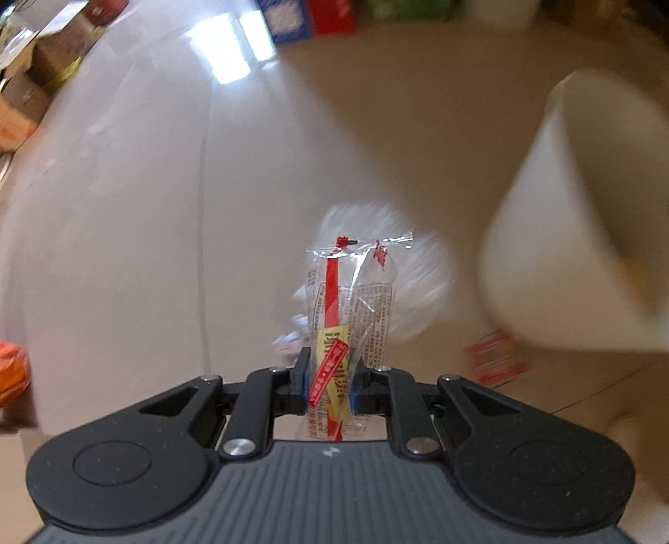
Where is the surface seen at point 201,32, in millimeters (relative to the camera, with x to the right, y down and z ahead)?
(-382, -730, 633)

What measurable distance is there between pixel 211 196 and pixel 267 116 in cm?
18.5

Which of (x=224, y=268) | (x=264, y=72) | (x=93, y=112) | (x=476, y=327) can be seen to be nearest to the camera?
(x=476, y=327)

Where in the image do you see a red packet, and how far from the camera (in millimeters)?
(496,360), 376 millimeters

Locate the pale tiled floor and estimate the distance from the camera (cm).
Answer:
[146,209], 51.1 cm

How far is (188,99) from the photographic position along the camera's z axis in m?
0.563

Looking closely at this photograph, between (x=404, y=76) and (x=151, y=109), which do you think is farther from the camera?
(x=151, y=109)

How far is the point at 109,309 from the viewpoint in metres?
0.480

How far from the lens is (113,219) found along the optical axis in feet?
1.715

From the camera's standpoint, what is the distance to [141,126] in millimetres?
571

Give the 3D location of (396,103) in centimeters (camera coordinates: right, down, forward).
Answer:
(11.4, -32.0, 48.3)

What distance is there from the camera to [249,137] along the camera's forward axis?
50.8cm

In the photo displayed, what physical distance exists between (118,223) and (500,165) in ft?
2.343

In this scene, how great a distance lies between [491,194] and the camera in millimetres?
428

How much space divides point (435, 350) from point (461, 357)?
4.0cm

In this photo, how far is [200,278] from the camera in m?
0.463

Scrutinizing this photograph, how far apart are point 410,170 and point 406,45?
34.2 cm

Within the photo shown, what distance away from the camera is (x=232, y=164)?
1.641 ft

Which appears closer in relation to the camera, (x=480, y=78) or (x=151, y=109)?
(x=480, y=78)
